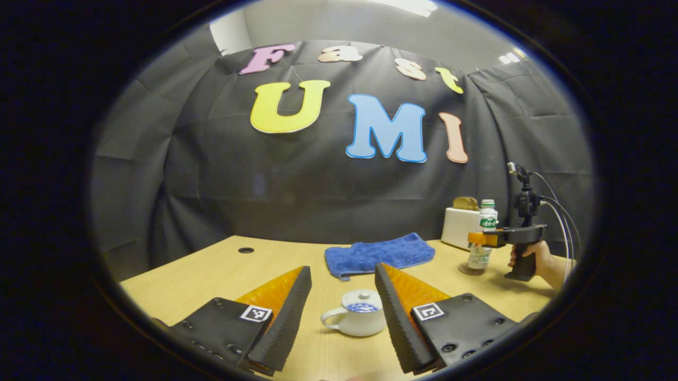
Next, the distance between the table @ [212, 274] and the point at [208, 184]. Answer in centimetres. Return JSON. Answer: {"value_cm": 44.9}
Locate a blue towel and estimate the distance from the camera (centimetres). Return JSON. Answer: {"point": [378, 254], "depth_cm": 46.5}
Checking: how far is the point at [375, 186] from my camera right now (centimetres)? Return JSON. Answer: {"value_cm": 64.5}
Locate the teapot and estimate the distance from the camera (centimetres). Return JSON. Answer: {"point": [355, 319], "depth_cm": 16.5}
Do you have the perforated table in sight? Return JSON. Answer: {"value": false}
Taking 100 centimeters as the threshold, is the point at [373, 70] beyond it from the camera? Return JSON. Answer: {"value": false}
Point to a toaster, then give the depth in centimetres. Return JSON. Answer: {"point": [460, 227], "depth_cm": 53.0}
